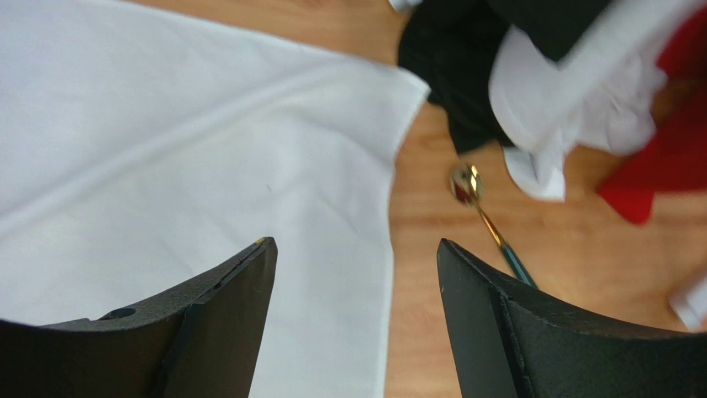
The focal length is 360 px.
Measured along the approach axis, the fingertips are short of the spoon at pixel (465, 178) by 21 centimetres.
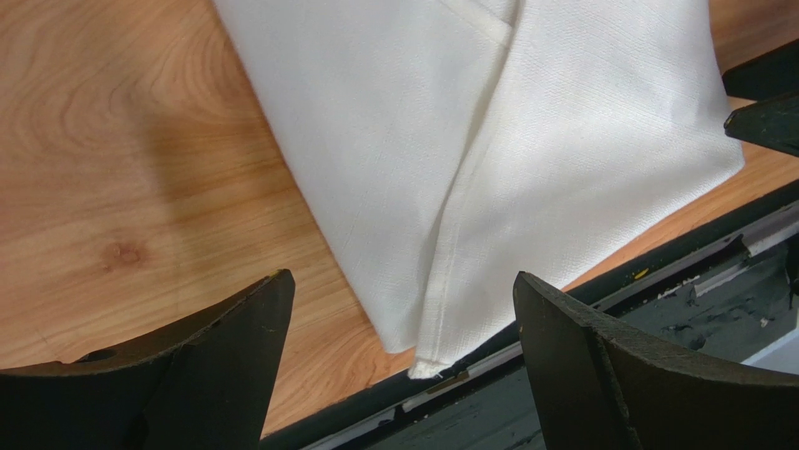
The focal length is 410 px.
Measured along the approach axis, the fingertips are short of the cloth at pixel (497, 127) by 8 centimetres.
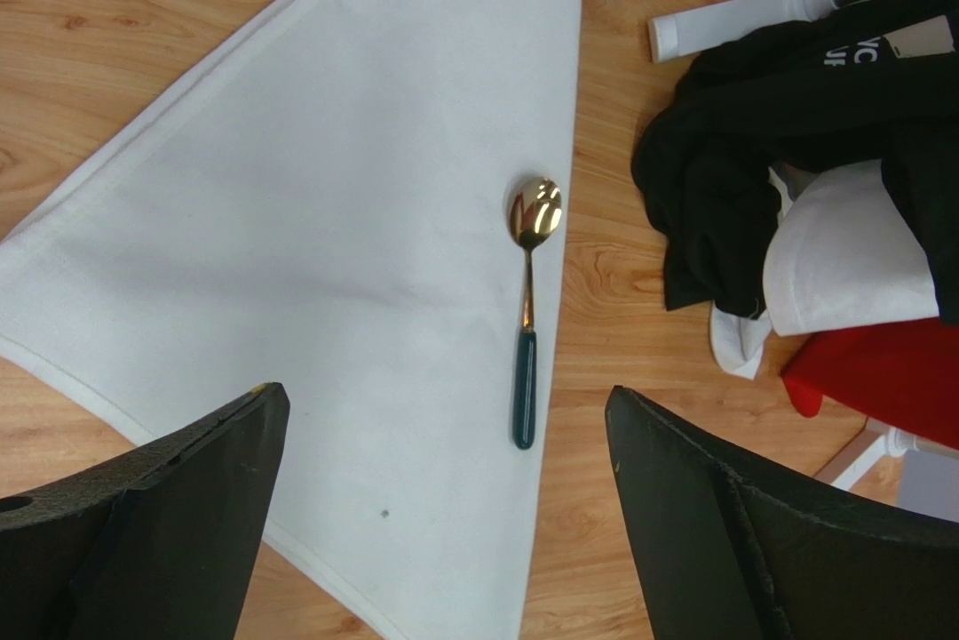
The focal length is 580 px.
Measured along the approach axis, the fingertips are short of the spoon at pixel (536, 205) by 22 centimetres.
